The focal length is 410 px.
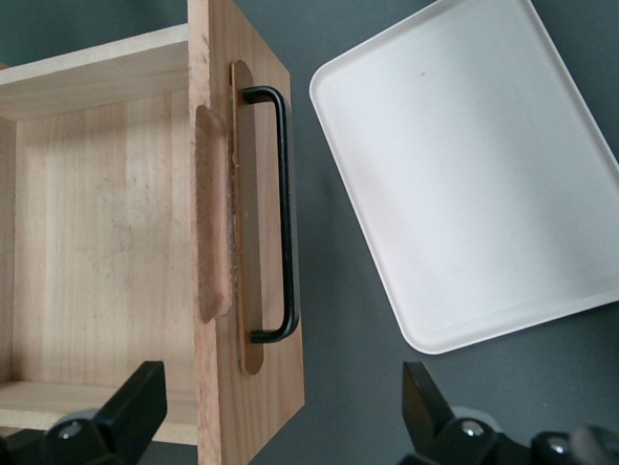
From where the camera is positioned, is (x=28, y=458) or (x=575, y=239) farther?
(x=575, y=239)

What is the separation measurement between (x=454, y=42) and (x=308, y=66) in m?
0.18

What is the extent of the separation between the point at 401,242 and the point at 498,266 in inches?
4.31

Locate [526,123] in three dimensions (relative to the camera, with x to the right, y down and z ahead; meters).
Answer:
(0.241, -0.121, 0.448)

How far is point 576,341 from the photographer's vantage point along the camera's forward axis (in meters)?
0.42

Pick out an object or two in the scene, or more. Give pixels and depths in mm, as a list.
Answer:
- handle (284, 213): 253 mm

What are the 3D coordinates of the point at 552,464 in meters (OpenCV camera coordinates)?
(0.051, 0.048, 0.084)

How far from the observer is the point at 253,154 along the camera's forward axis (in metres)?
0.28

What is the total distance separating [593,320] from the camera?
0.42m

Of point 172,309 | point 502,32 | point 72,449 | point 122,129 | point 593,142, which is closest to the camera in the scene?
point 72,449

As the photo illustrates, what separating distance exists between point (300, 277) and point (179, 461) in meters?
0.33

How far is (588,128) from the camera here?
1.399ft

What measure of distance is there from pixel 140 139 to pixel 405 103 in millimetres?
309

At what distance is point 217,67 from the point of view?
248 mm

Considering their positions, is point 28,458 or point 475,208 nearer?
point 28,458

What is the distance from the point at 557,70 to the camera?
0.44 metres

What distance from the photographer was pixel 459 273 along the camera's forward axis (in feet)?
1.52

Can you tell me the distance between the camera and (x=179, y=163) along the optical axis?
355 millimetres
